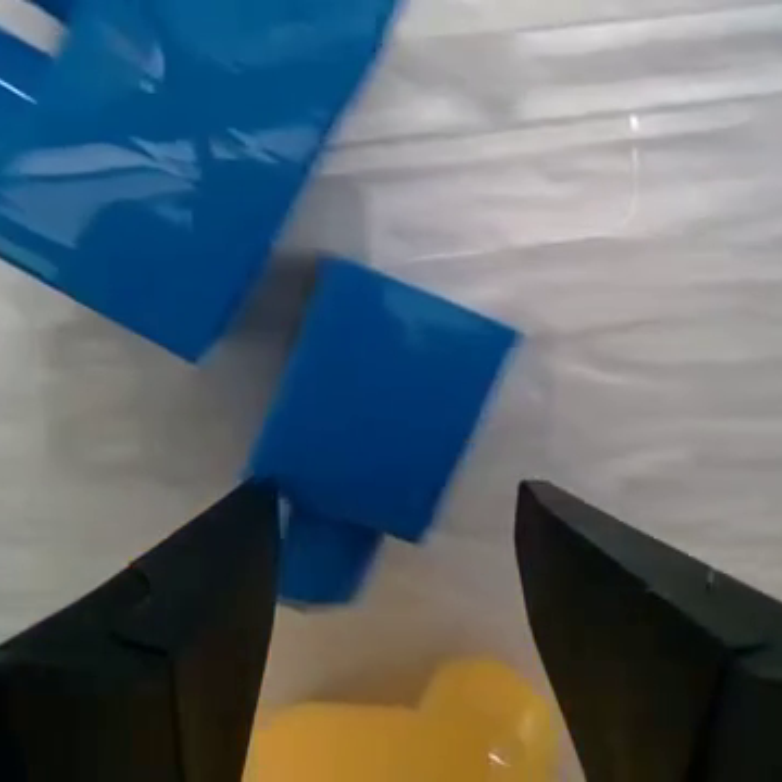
Does the robot need to move its hand up or down, as its camera sees things, to point at the blue block at pixel (396, 359)? Tell me briefly.
Answer: Nudge it up.
